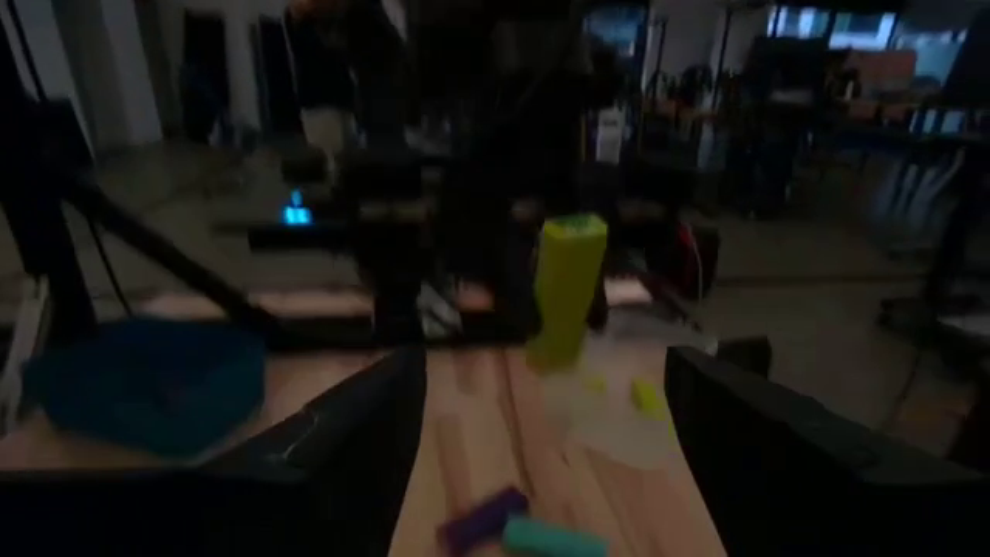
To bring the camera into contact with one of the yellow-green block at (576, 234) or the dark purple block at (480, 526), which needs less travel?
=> the yellow-green block
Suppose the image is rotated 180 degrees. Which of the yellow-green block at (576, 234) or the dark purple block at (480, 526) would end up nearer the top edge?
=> the dark purple block
